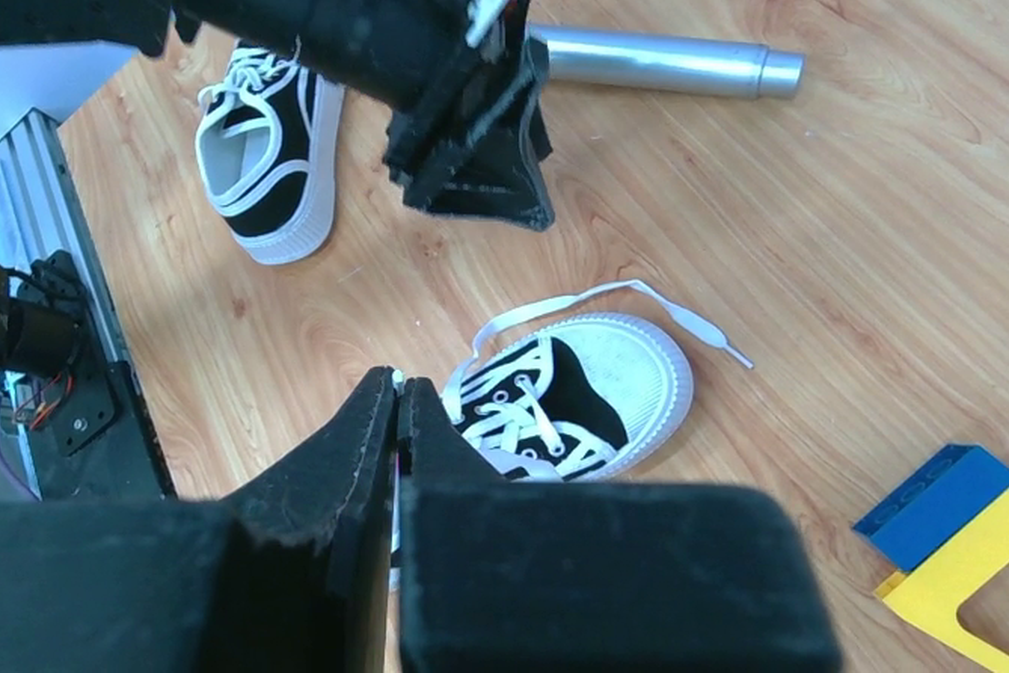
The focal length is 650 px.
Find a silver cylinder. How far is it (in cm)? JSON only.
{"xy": [693, 65], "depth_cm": 39.5}
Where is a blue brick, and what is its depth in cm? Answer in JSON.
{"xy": [962, 477], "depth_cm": 28.7}
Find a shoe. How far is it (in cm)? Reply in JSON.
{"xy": [270, 110], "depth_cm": 46.4}
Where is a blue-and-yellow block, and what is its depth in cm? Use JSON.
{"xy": [923, 593], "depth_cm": 28.3}
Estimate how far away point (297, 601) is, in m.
0.05
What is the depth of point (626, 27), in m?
0.45
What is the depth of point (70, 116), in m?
0.75
